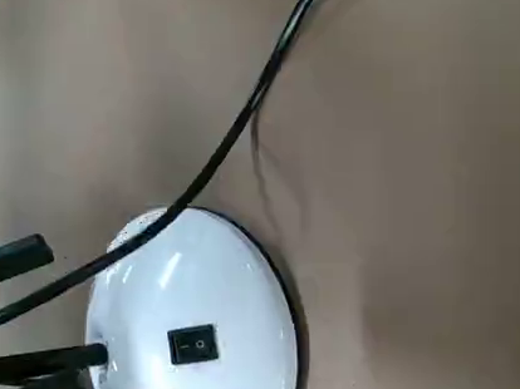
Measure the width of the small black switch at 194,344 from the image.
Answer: 16 millimetres
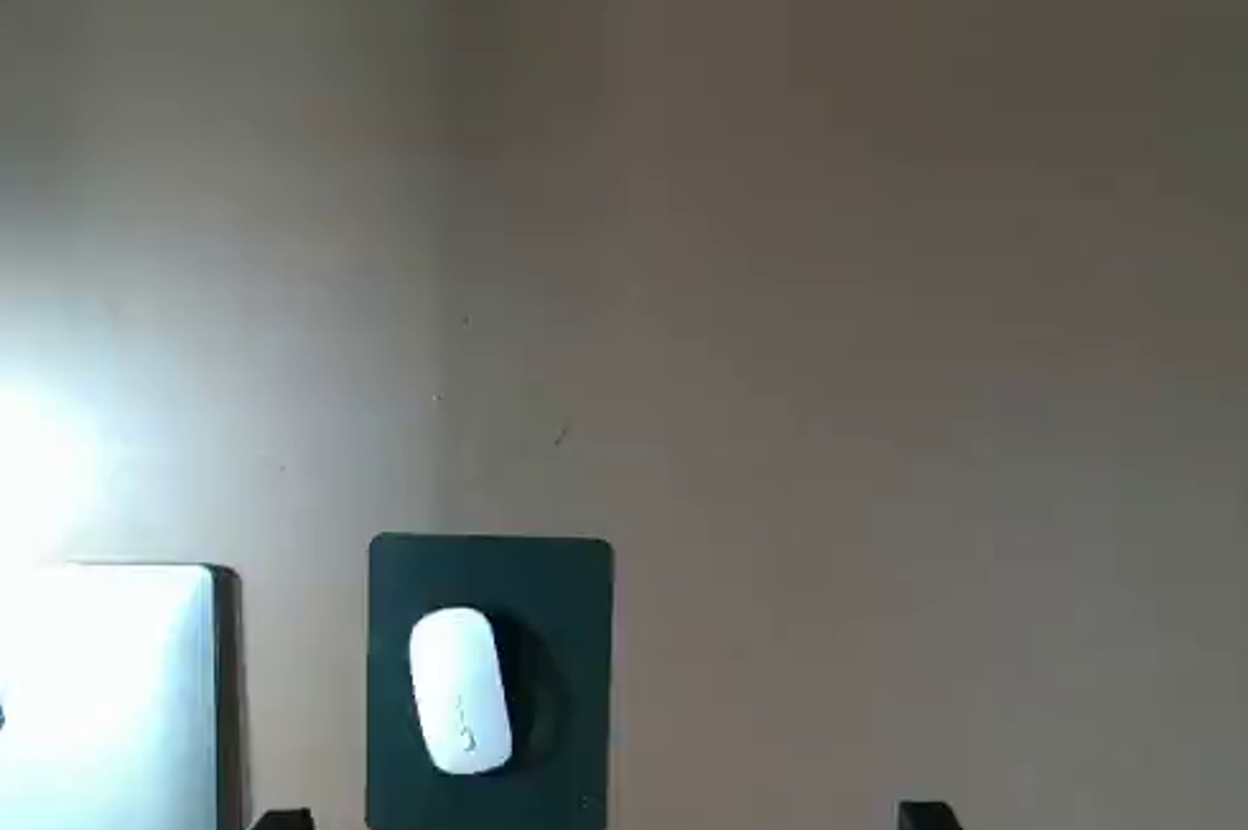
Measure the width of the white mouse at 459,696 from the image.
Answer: 56 millimetres
